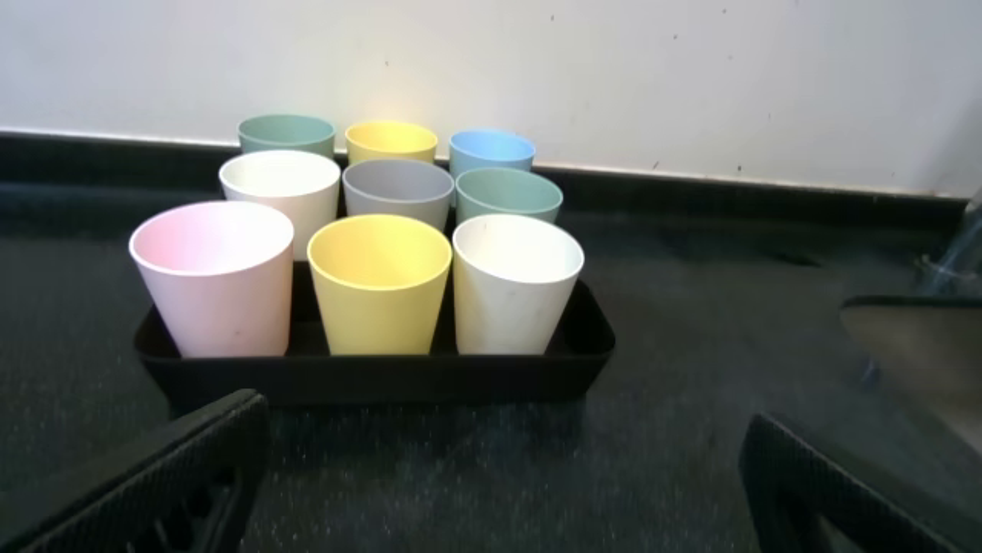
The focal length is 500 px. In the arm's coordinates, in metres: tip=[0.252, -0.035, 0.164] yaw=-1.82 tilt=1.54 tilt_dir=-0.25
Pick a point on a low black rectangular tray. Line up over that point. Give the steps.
Low black rectangular tray: pixel (369, 381)
Where the gripper would land: below the picture
Error right in the picture ≈ -0.056 m
Error up in the picture ≈ 0.136 m
Picture right, in the arm's axes = (cos(yaw), sin(yaw)) = (cos(-1.82), sin(-1.82)) = (-0.247, -0.969)
Picture up, in the arm's axes = (-sin(yaw), cos(yaw)) = (0.969, -0.247)
Move = error right * picture right + error up * picture up = -0.056 * (-0.247, -0.969) + 0.136 * (0.969, -0.247) = (0.146, 0.021) m
Target = tip + move = (0.252, -0.035) + (0.146, 0.021) = (0.398, -0.014) m
Length of the move = sqrt(0.146^2 + 0.021^2) = 0.148 m
Lined up to begin with (within 0.02 m)? 0.148 >= 0.02, so no
